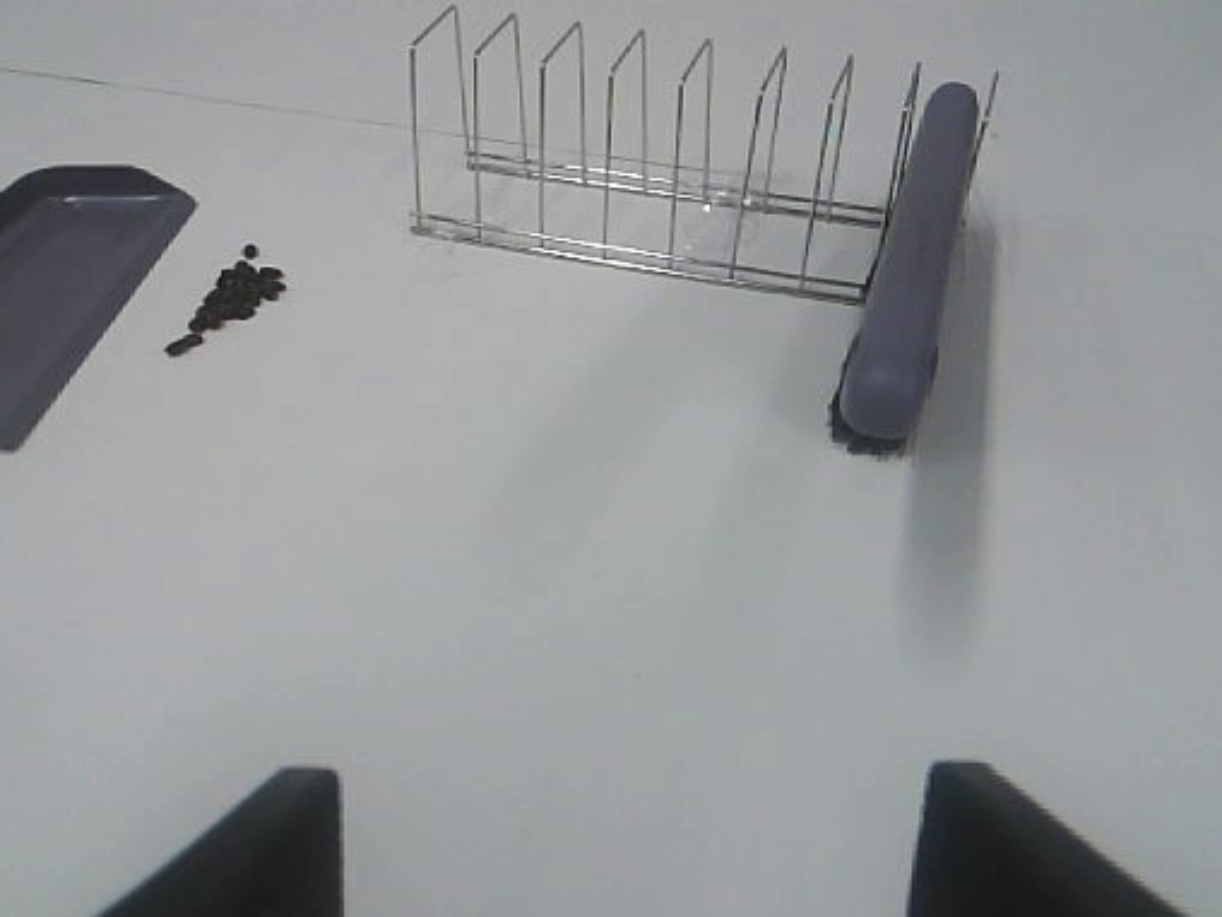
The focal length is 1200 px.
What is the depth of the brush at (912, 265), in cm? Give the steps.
True span ≈ 3.0 cm
Edges: (879, 256), (948, 275)
Span in pixels = √((948 − 879)² + (275 − 256)²) = 72 px
Distance = focal length × true span ÷ span in pixels = 1200 × 3.0 ÷ 72 = 50.0 cm
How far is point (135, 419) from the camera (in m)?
0.550
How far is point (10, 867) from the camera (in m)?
0.391
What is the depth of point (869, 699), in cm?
44.9
